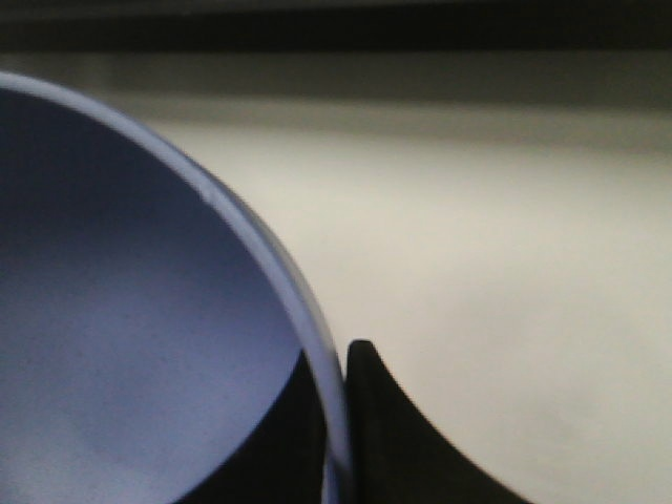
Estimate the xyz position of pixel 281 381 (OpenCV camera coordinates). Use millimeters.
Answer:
(-16, 38, 141)

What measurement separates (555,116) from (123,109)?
1.103 ft

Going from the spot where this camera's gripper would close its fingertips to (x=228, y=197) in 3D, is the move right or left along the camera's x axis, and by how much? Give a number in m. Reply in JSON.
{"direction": "left", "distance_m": 0.028}

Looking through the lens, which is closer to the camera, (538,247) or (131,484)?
(131,484)

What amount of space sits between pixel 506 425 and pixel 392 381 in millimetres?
302

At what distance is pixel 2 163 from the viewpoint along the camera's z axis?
130mm

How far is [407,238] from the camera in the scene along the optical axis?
35.4 cm

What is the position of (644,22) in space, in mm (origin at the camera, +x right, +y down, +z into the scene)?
(132, -95, 225)

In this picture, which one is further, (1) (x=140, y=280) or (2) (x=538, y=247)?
(2) (x=538, y=247)

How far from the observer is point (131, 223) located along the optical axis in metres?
0.14

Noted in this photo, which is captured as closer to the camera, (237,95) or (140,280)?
(140,280)

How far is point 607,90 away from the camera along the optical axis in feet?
0.93

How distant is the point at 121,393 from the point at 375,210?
236 millimetres

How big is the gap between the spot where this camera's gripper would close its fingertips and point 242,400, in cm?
4.1

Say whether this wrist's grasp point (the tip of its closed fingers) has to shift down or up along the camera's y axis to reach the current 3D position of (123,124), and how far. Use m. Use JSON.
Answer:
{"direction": "up", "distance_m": 0.058}

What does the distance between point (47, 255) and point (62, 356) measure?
0.03 meters

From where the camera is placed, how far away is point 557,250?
0.32m

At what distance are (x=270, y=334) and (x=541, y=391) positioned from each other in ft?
0.86

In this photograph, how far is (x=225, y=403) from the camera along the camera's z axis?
5.73 inches

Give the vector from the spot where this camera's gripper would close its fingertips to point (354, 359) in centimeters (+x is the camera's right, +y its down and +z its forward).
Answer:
(0.2, -0.8, -1.4)

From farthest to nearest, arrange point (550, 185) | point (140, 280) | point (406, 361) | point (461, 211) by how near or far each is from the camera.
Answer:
point (406, 361), point (461, 211), point (550, 185), point (140, 280)

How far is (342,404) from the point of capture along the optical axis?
4.17 inches

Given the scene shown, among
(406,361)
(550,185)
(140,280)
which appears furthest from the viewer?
(406,361)

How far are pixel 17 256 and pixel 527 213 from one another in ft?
0.88

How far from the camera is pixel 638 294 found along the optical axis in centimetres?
30.2

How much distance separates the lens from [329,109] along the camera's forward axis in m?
0.35

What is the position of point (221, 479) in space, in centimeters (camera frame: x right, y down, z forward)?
(-1.5, 3.1, 6.7)
